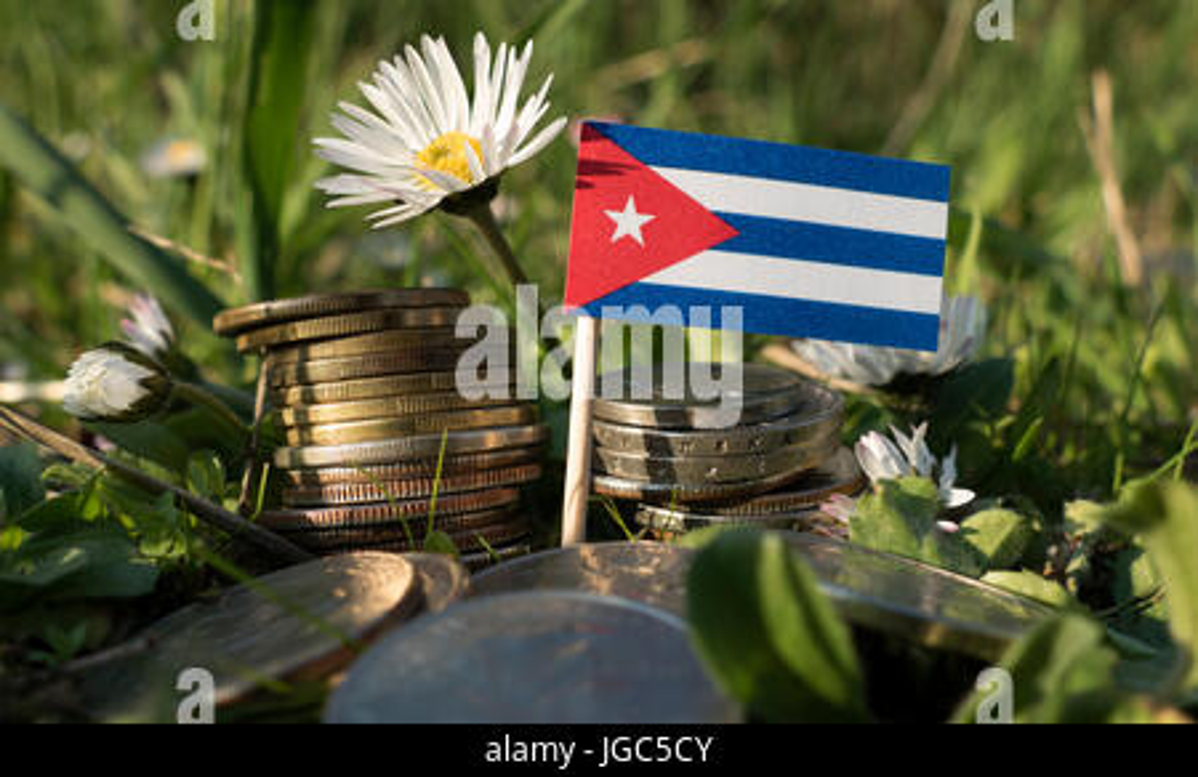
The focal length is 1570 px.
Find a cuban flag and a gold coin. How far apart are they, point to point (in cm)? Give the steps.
Cuban flag: at (760, 238), depth ≈ 13.8 cm
Gold coin: at (411, 448), depth ≈ 13.6 cm
Difference in the image plane ≈ 3.5 cm
Depth difference = 13.8 - 13.6 = 0.2 cm
Total distance = √(difference in the image plane² + depth difference²) = √(3.5² + 0.2²) = 3.5 cm
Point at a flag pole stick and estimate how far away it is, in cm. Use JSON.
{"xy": [581, 435], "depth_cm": 13.6}
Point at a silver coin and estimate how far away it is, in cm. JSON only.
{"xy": [533, 666], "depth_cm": 10.6}
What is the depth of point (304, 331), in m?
0.139
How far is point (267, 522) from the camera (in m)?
0.137
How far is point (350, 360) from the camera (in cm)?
13.8
